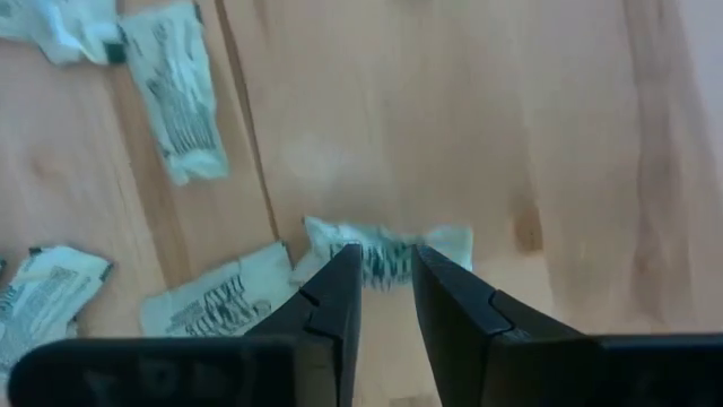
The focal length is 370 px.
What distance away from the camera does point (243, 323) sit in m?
0.13

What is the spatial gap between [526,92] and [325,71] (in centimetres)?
6.3

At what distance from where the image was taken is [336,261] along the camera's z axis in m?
0.09

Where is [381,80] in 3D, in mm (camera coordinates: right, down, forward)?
(7, -38, 115)

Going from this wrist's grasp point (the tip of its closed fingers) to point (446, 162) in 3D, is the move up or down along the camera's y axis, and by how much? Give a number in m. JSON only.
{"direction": "up", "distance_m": 0.031}

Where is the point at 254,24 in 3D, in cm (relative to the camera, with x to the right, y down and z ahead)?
(-3.3, -5.6, 11.6)

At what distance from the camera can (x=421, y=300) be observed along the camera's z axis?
9.5 centimetres

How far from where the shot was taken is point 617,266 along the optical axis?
11.7 centimetres

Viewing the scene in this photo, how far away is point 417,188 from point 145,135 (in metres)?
0.09

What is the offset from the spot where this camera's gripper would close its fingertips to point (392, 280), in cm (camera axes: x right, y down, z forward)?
(0.0, 0.6, 0.8)

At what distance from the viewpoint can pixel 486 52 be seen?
4.40 inches

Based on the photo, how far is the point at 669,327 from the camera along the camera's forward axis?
0.387 feet

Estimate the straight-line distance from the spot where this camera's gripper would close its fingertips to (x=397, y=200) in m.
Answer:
0.02

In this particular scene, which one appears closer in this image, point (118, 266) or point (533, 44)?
point (533, 44)

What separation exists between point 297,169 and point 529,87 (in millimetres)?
77

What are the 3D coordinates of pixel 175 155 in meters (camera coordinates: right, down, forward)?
(-0.058, -0.015, 0.116)

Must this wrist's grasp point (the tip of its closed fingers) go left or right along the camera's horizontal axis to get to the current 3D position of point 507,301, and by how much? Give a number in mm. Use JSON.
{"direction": "right", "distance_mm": 19}

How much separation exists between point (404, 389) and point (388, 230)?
0.06 metres

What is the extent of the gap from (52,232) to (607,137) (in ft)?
0.62

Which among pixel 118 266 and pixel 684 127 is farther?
pixel 118 266

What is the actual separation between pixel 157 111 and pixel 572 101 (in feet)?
0.43

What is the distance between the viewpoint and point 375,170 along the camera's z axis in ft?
0.39

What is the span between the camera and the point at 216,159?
113mm

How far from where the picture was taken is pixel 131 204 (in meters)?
0.13
